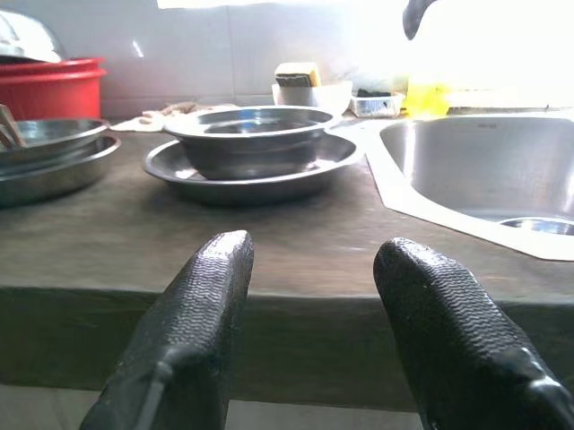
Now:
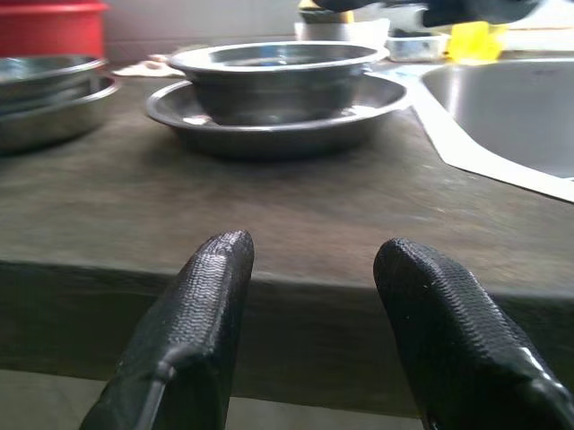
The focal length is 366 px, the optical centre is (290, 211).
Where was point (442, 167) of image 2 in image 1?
[382, 209]
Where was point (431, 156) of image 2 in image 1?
[376, 201]
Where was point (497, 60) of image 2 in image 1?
[446, 115]
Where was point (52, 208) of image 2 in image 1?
[69, 247]
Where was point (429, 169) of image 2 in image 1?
[372, 212]
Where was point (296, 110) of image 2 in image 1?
[269, 166]
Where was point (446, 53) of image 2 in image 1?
[404, 109]
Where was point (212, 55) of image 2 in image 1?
[198, 118]
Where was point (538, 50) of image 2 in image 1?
[481, 107]
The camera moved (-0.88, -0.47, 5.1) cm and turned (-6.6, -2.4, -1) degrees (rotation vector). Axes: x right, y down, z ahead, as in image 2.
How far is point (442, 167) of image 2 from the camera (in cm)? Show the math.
Match in image 1: (382, 209)
Lens distortion: small
With the camera's turn undone = (382, 209) rotated by (6.6, 2.4, 1) degrees = (400, 168)
Parallax in x = 400 − 442 = -42 px
Pixels from centre = 400 − 290 = 110 px
Depth = (focal length × move right − pixels from centre × move ahead) ÷ parallax = (366 × (-0.88) − 110 × 5.1) ÷ (-42) = (-322.08 − 561) ÷ (-42) = -883.08 ÷ (-42) = 21.0 cm
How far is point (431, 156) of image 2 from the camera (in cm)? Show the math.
Match in image 1: (376, 201)
Lens distortion: small
With the camera's turn undone = (376, 201) rotated by (6.6, 2.4, 1) degrees = (394, 160)
Parallax in x = 394 − 431 = -37 px
Pixels from centre = 394 − 290 = 104 px
Depth = (focal length × move right − pixels from centre × move ahead) ÷ parallax = (366 × (-0.88) − 104 × 5.1) ÷ (-37) = (-322.08 − 530.4) ÷ (-37) = -852.48 ÷ (-37) = 23.0 cm
